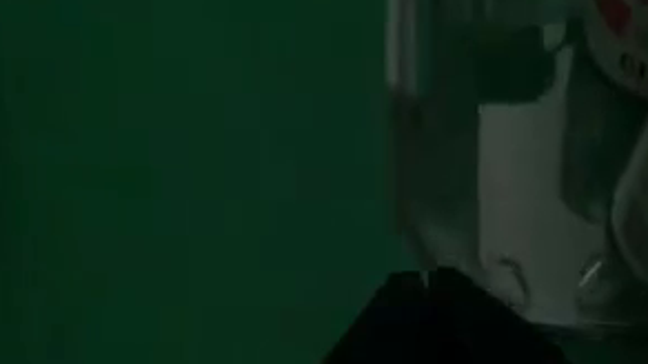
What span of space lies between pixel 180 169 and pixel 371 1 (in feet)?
0.308

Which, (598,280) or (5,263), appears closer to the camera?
(598,280)

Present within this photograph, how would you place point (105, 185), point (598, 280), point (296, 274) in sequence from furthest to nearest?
point (105, 185), point (296, 274), point (598, 280)

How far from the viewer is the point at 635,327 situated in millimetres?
209

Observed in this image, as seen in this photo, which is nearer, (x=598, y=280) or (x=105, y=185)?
(x=598, y=280)

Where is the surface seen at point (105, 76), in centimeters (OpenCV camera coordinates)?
(-8.6, -4.2, 28.4)

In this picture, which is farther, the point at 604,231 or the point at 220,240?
the point at 220,240

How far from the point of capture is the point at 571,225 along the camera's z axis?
8.74 inches

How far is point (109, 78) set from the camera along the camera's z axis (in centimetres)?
28.3

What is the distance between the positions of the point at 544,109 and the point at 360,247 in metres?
0.076

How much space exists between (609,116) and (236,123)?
0.128 metres

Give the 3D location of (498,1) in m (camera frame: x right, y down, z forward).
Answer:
(0.061, -0.063, 0.250)

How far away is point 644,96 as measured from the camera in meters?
0.220

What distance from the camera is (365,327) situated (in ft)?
0.275

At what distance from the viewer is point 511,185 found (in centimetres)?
23.1

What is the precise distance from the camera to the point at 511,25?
0.809 ft

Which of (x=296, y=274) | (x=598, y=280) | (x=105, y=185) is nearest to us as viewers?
(x=598, y=280)

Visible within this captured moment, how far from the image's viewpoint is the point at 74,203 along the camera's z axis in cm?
27.0

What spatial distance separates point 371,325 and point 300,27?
0.658 ft

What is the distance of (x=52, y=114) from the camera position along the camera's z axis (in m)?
0.285

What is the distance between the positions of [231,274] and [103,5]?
5.07 inches

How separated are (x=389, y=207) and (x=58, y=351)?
127 millimetres

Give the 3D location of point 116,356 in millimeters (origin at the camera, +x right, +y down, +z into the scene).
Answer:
(-71, 60, 248)
